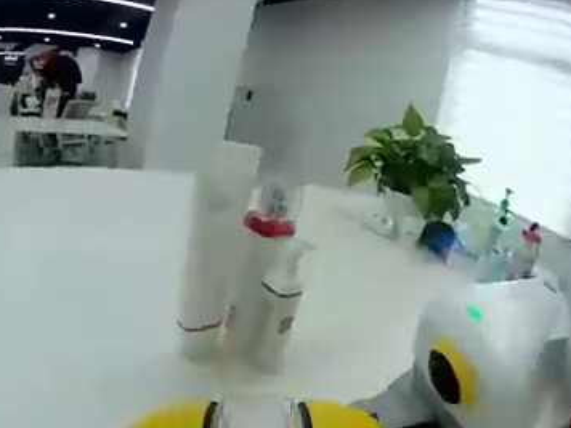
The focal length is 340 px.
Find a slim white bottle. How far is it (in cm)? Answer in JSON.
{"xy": [279, 287], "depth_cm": 26.9}
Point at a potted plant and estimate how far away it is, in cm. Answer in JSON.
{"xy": [413, 161], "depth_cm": 82.8}
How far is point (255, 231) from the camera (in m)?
0.275
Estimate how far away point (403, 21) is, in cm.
201.8
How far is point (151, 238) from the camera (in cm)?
52.4
